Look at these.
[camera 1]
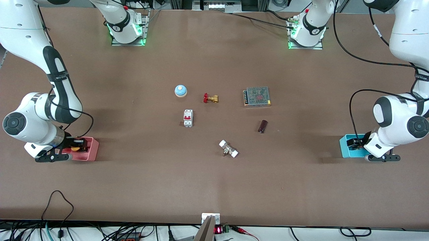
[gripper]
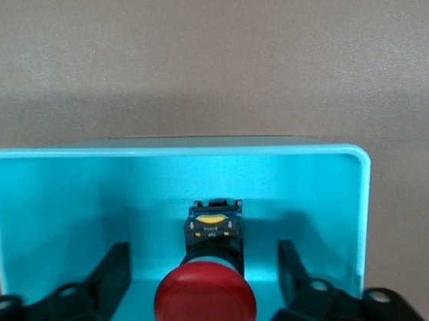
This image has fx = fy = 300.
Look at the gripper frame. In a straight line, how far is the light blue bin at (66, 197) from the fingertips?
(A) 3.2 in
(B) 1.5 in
A
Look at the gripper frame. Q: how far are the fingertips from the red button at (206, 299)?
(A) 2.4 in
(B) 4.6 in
A
